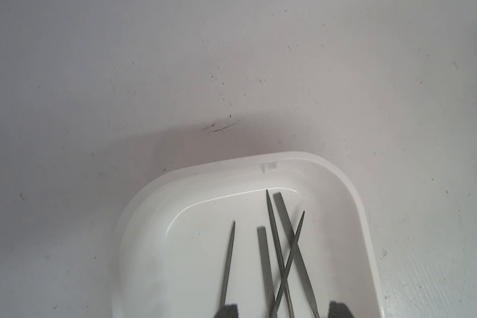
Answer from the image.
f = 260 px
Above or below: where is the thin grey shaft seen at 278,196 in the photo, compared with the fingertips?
above
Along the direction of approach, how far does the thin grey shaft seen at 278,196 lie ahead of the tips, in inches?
5.8
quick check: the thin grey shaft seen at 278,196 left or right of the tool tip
right
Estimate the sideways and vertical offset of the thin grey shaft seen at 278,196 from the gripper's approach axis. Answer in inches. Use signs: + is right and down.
[0.6, 2.3]
